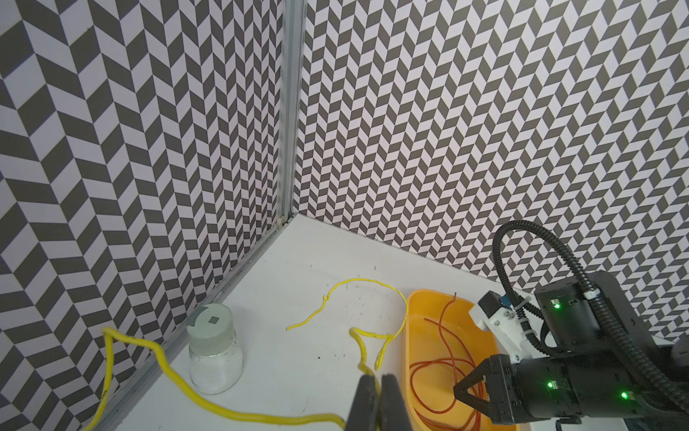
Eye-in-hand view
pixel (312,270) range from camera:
61.2 cm
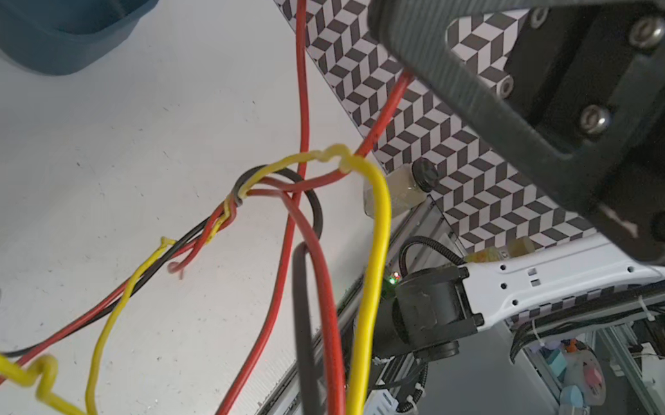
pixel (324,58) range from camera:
75.4 cm
